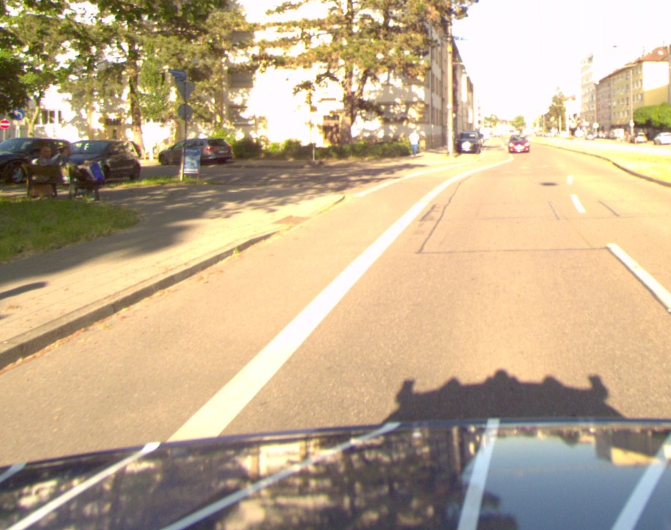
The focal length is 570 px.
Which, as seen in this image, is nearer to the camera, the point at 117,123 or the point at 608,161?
the point at 608,161

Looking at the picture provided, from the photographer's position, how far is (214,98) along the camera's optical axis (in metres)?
49.6

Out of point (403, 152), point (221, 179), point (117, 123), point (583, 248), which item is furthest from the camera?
point (117, 123)

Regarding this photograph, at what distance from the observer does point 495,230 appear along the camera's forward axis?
9.40 metres

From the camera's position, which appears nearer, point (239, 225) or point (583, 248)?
point (583, 248)

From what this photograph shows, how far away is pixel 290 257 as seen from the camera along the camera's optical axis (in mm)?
8581

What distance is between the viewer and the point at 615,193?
41.6 feet

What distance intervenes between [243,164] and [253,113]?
1881 cm

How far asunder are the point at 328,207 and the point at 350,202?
1224 millimetres

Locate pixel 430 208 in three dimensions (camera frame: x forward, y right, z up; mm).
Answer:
(12454, 2091, 1164)

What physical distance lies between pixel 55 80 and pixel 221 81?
1080 centimetres

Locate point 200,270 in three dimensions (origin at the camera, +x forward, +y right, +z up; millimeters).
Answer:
(7743, -1499, -1)

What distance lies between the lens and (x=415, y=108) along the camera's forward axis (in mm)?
44806

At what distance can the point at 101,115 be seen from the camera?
52.3 m

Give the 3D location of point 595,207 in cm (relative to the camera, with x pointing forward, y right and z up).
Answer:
(1099, 535, 104)

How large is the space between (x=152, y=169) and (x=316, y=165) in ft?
25.3

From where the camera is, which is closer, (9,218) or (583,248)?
(583,248)

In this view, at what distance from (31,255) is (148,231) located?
225cm

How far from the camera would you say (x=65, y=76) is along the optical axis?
143ft

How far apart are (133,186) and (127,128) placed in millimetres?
34991

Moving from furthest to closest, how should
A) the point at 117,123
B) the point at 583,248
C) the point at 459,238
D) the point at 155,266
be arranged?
the point at 117,123 > the point at 459,238 > the point at 155,266 > the point at 583,248

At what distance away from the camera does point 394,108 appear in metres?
45.4

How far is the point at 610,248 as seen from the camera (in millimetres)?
7276
